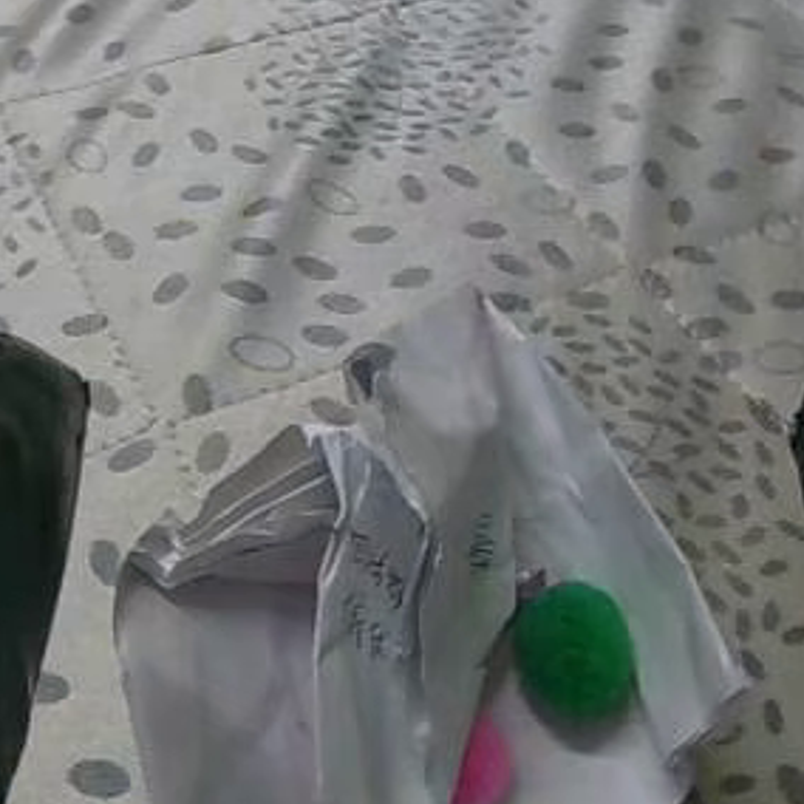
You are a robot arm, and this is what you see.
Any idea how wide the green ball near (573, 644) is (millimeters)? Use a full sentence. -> The real width of the green ball near (573, 644) is roughly 17 mm.
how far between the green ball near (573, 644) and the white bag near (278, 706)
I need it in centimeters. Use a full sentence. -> The white bag near (278, 706) lies at a distance from the green ball near (573, 644) of about 4 cm.
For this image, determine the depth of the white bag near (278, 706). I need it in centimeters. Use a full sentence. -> The range from the camera to the white bag near (278, 706) is 16 cm.
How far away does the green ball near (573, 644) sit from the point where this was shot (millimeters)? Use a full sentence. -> The distance from the camera to the green ball near (573, 644) is 168 mm.
